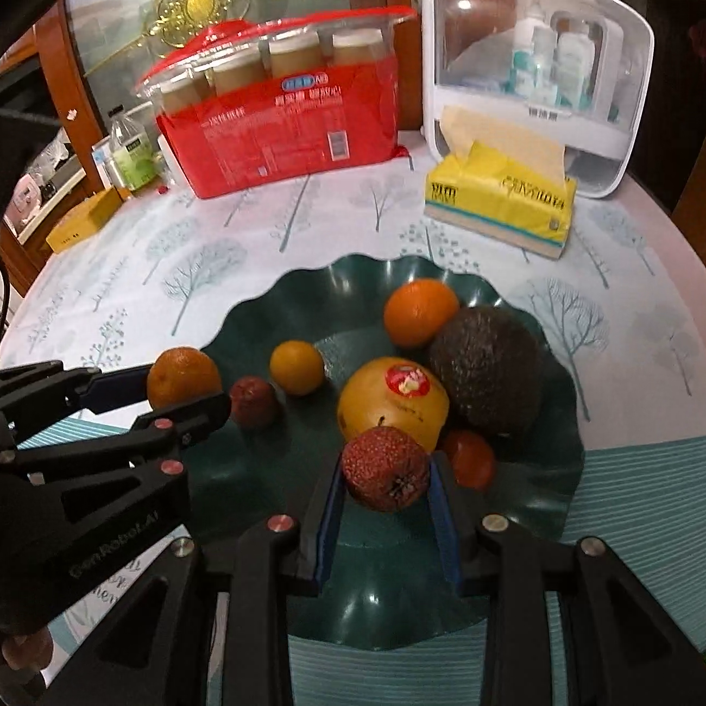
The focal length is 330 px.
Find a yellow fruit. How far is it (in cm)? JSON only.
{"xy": [393, 399], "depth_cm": 13.7}
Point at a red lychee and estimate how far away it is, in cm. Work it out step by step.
Position in the image: (386, 467)
Endpoints: (341, 469), (429, 469)
Span in pixels = 429 - 341 = 88 px
Actual span ≈ 3.0 cm
Distance = focal length × actual span / span in pixels = 330 × 3.0 / 88 = 11.2 cm
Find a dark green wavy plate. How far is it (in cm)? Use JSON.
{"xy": [276, 304], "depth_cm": 22.0}
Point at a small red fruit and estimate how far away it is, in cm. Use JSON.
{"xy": [469, 456], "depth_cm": 15.0}
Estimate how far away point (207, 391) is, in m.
0.138
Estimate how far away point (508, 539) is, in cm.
7.0
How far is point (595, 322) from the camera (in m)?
0.224
